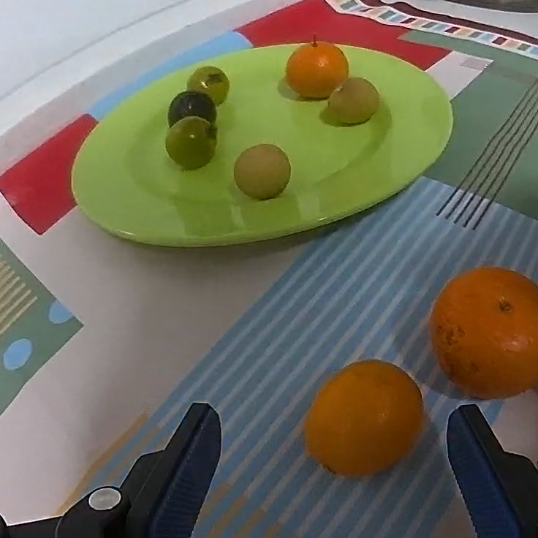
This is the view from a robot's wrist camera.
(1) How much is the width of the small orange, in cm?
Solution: 3.2
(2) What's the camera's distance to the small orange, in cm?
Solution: 11.6
